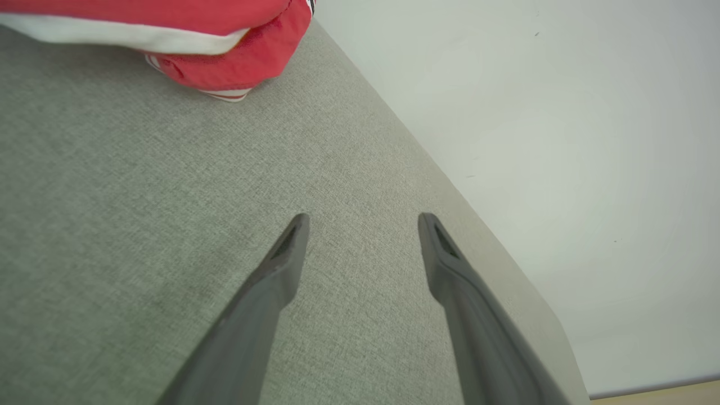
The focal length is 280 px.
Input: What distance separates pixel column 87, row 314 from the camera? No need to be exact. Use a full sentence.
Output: Pixel column 87, row 314 is at a depth of 9 cm.
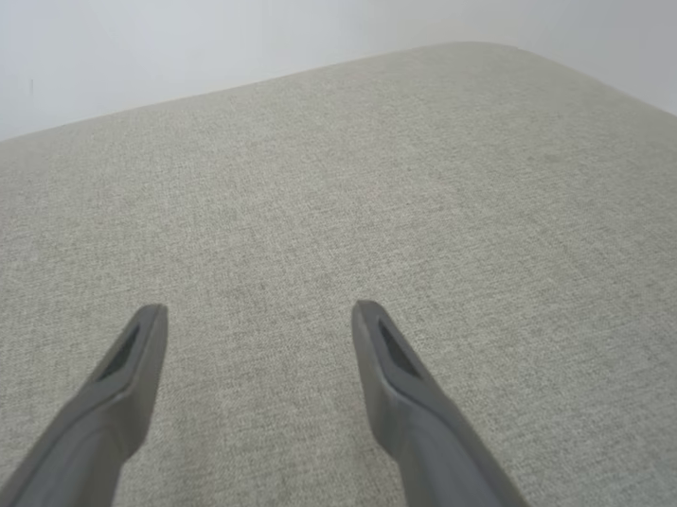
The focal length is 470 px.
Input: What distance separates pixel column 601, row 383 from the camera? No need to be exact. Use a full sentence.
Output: Pixel column 601, row 383 is at a depth of 14 cm.
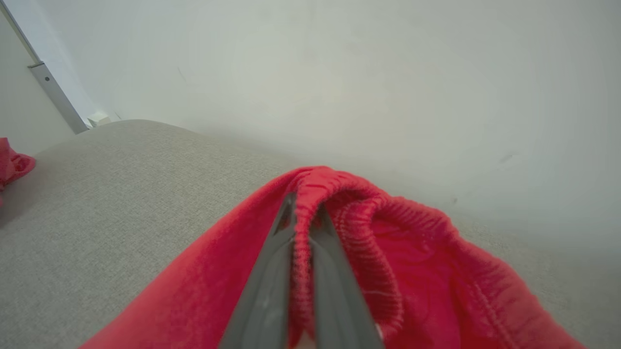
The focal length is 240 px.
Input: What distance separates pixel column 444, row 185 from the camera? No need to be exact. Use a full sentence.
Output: Pixel column 444, row 185 is at a depth of 30 cm.
